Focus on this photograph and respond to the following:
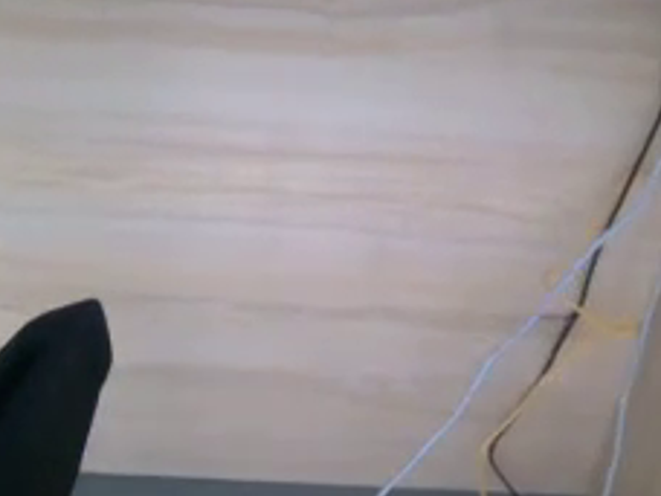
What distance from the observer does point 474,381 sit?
3.878ft

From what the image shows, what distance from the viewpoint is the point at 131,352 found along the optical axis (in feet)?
3.965

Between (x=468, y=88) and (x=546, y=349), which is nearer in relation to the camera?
(x=468, y=88)

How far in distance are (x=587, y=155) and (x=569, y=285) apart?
169mm

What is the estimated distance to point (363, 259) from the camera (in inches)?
42.61

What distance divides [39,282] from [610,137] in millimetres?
647

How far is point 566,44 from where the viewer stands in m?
0.906

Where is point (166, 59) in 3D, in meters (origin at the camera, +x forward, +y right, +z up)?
(0.952, -0.148, 0.172)

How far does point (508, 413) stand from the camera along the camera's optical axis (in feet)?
3.974

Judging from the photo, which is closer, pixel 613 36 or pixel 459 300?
pixel 613 36

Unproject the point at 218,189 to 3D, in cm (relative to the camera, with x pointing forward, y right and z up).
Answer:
(103.8, -11.1, 5.6)

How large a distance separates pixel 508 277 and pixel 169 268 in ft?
1.242

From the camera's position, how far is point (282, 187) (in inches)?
40.63

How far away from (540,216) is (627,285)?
0.449 ft

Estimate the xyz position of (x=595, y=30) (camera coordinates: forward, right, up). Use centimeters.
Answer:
(89.5, 24.4, 19.5)

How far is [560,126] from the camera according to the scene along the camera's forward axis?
957 millimetres

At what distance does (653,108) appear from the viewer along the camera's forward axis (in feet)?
3.066

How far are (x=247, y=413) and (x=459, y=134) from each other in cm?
48.9

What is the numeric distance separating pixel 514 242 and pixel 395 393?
0.895 feet

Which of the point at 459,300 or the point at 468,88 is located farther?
the point at 459,300

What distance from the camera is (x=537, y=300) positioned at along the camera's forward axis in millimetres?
1097
